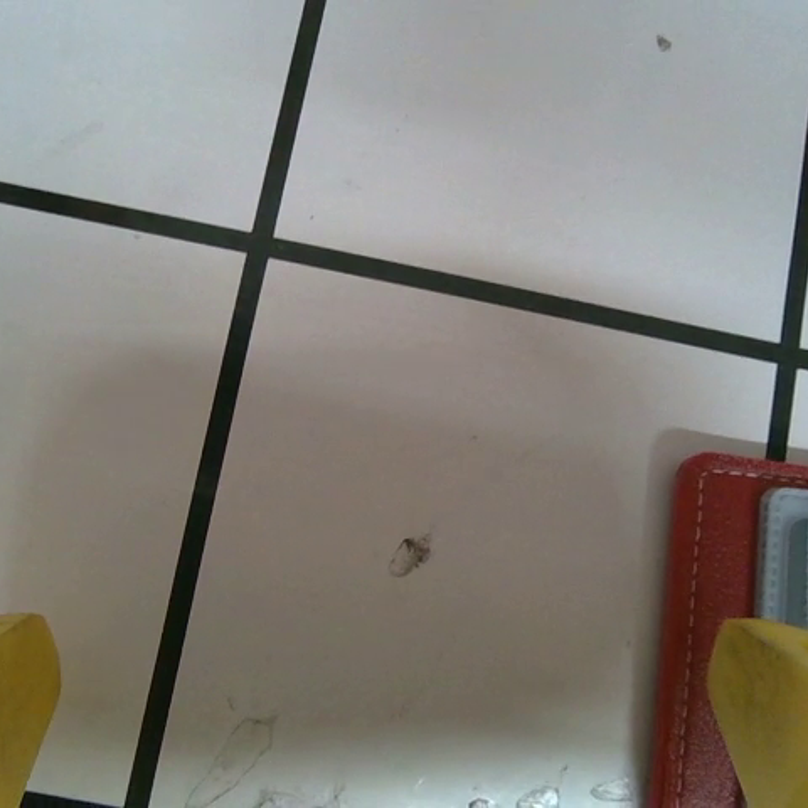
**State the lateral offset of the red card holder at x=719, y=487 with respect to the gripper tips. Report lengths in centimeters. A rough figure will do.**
Right 6 centimetres.

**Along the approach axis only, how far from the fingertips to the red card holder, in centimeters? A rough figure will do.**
About 3 centimetres.

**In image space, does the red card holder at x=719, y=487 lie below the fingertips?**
No.

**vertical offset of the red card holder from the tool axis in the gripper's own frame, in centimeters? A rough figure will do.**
Up 1 centimetre.

